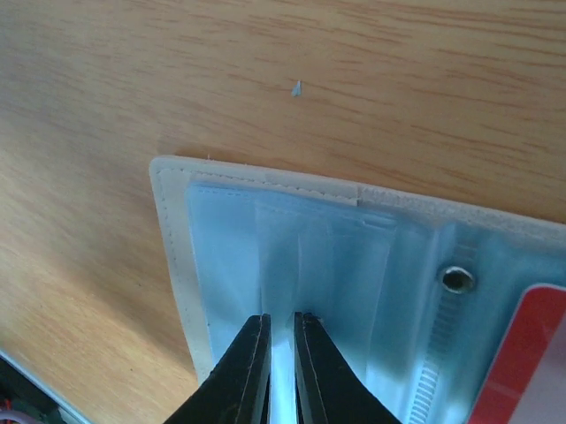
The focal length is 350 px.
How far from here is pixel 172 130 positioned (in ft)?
0.307

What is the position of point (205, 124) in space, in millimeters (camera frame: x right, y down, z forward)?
(-19, -22, 88)

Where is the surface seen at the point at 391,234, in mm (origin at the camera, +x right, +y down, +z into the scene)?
(24, 5, 76)

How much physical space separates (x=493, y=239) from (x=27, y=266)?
8.78 inches

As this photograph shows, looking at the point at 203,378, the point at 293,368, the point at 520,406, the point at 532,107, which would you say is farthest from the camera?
the point at 203,378

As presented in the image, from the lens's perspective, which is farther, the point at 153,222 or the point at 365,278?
the point at 153,222

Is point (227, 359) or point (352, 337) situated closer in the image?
point (227, 359)

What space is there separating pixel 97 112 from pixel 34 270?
13.3 centimetres

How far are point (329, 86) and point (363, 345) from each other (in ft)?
0.222

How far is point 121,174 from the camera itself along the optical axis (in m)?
0.113

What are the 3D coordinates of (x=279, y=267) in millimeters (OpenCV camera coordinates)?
(0, 16, 94)

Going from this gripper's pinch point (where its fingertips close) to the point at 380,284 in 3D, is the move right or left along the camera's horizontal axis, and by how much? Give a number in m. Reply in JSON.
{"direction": "right", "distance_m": 0.023}

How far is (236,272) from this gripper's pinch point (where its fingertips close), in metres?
0.022

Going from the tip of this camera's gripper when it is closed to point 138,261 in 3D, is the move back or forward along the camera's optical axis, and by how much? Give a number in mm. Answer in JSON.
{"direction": "forward", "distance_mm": 38}

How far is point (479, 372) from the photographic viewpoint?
0.080 metres

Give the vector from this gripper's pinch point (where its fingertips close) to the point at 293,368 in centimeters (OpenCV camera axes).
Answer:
(0.3, 1.5, 1.0)

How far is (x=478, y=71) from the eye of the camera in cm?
5.6

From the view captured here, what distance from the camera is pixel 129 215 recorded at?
122 millimetres

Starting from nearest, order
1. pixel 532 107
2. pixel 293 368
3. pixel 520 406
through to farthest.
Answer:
pixel 532 107
pixel 520 406
pixel 293 368

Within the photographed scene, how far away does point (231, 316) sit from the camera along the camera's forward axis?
11.7cm

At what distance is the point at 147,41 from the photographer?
0.085 m

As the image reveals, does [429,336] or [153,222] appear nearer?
[429,336]

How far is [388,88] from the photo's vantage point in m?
0.064

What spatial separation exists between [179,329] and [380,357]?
84 millimetres

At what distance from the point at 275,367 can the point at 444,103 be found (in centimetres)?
8.8

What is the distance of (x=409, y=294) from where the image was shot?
3.14 inches

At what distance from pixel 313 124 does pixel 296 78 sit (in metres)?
0.010
